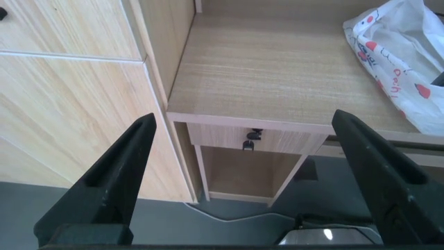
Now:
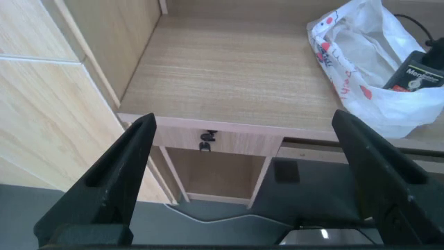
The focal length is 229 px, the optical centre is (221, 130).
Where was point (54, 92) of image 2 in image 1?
[106, 91]
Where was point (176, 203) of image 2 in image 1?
[197, 202]
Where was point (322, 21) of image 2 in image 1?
[363, 20]
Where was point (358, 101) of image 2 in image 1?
[411, 100]
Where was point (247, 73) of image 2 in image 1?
[290, 72]
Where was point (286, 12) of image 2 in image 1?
[319, 11]
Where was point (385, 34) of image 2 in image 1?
[425, 32]
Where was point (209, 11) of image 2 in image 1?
[242, 10]
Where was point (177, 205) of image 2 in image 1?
[198, 204]
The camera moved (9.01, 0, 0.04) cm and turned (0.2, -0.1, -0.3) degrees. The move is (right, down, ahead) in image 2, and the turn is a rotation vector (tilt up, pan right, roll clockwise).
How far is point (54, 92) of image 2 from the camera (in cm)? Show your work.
Same point in image 1: (106, 91)
Lens distortion: small
Corrected for the turn = (106, 91) rotated by (-0.2, 0.1, 0.3) degrees = (107, 91)
Parallax in x = 107 - 54 = 53 px
Pixels from centre = 107 - 221 = -114 px
Depth = (focal length × move right - pixels from centre × move ahead) / parallax = (229 × 9.01 - (-114) × 0.04) / 53 = (2063.29 - (-4.56)) / 53 = 2067.85 / 53 = 39.0 cm
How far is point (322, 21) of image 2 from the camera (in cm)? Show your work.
Same point in image 1: (363, 20)
Lens distortion: small
Corrected for the turn = (363, 20) rotated by (-0.2, 0.1, 0.3) degrees = (364, 22)
Parallax in x = 364 - 322 = 42 px
Pixels from centre = 364 - 221 = 143 px
Depth = (focal length × move right - pixels from centre × move ahead) / parallax = (229 × 9.01 - 143 × 0.04) / 42 = (2063.29 - 5.72) / 42 = 2057.57 / 42 = 49.0 cm
